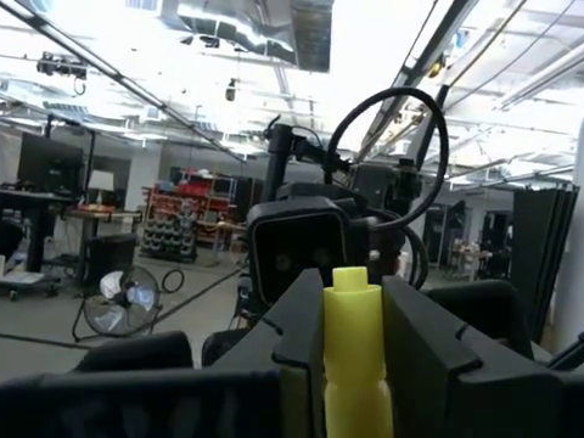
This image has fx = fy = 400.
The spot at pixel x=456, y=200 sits 15.9 feet from the camera.
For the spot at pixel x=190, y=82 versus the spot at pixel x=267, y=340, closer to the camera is the spot at pixel x=267, y=340.
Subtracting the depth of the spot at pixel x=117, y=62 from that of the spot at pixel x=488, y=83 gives -2.5 feet.
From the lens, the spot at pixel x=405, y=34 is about 11.4 feet away.
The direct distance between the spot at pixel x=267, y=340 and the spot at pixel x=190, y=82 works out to 18.0 feet.
